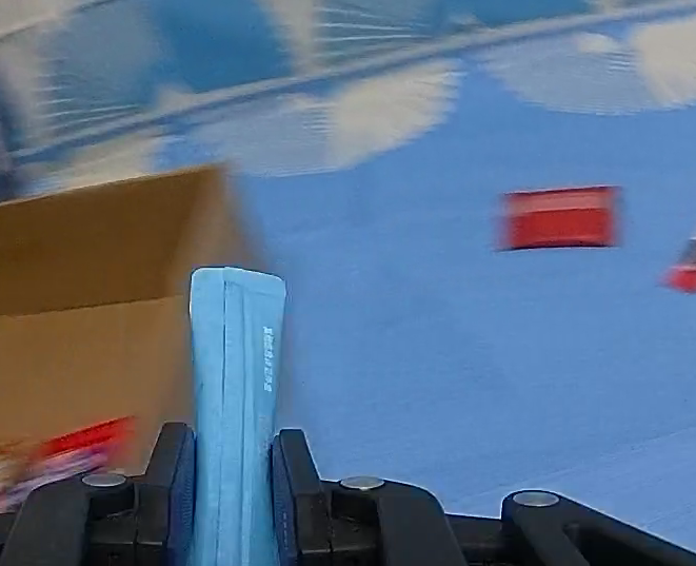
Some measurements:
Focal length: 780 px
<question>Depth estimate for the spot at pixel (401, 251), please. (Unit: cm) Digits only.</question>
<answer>59.2</answer>
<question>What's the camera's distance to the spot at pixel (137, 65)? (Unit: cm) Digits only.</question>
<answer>77.6</answer>
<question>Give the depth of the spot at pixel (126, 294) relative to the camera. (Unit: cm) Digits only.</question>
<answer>57.4</answer>
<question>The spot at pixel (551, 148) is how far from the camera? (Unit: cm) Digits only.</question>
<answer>63.8</answer>
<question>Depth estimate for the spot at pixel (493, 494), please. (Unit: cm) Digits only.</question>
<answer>41.1</answer>
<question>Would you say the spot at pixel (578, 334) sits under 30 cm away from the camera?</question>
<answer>no</answer>
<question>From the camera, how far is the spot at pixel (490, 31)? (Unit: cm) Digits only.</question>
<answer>74.5</answer>
